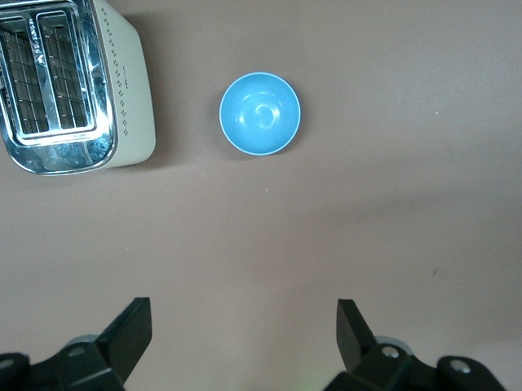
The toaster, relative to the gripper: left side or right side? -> Left
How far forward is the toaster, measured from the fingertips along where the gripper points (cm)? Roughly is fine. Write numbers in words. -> Twenty-seven centimetres
